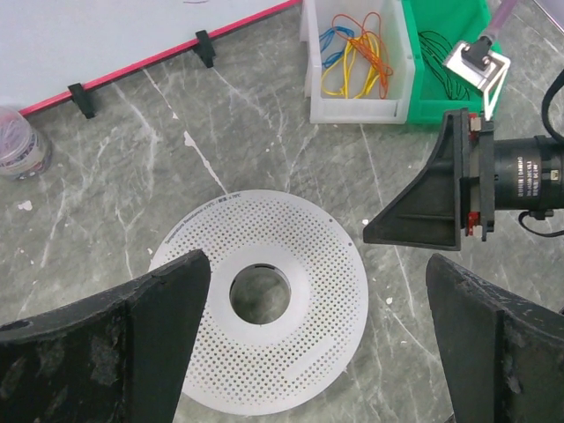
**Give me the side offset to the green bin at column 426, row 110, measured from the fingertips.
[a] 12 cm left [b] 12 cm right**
[b] 12 cm right

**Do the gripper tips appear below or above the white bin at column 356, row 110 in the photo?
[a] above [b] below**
[b] below

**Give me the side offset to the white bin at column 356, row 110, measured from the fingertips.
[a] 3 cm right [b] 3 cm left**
[a] 3 cm right

